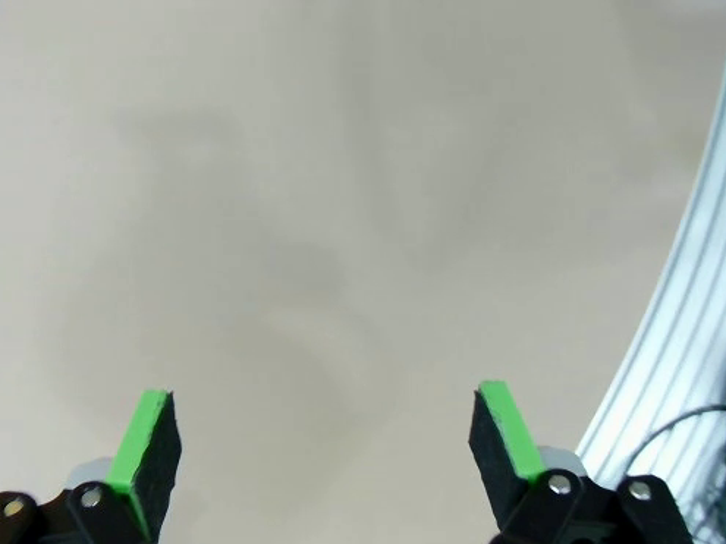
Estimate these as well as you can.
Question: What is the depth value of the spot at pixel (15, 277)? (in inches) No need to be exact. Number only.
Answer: 14

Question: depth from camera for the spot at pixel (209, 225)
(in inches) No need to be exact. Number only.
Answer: 14

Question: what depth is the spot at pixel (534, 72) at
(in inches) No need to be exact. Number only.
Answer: 14

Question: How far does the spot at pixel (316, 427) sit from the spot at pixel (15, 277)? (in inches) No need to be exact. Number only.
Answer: 10

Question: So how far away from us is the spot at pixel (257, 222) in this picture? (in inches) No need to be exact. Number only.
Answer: 14

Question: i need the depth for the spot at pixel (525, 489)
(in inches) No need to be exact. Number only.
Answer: 4

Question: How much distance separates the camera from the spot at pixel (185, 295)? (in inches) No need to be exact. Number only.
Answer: 14

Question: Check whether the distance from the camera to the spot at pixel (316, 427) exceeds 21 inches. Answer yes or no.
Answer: no

